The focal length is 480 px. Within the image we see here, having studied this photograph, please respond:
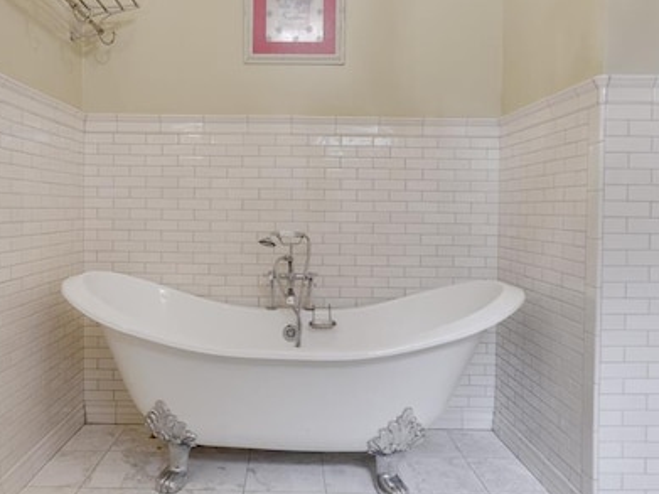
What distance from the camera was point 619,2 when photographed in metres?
1.59

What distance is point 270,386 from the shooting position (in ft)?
5.48

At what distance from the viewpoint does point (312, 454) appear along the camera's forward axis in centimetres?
211

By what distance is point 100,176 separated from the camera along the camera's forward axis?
224cm

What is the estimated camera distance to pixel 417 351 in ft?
5.44

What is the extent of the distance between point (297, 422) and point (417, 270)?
101 cm

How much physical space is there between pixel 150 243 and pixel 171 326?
426 millimetres

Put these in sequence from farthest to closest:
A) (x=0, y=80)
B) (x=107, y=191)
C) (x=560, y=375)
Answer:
(x=107, y=191), (x=560, y=375), (x=0, y=80)

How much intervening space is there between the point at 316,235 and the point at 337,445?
98 centimetres

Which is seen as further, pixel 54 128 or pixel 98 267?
pixel 98 267

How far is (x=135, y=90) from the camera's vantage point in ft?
7.35

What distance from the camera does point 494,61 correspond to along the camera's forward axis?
239 centimetres

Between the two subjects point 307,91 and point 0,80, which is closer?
point 0,80

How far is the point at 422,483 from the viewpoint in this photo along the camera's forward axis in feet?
6.45

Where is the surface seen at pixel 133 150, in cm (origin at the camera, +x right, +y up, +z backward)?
(-97, 48, -225)

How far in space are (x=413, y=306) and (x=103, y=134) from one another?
67.2 inches

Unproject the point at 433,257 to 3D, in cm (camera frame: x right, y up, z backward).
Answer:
(50, -4, -242)

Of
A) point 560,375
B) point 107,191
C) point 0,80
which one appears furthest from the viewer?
point 107,191

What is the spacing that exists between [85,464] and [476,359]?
1.84 meters

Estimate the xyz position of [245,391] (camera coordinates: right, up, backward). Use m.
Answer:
(-0.30, -0.50, -1.68)

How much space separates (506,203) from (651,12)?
947mm

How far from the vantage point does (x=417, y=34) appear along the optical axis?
2349 mm

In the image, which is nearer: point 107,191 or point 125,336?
point 125,336
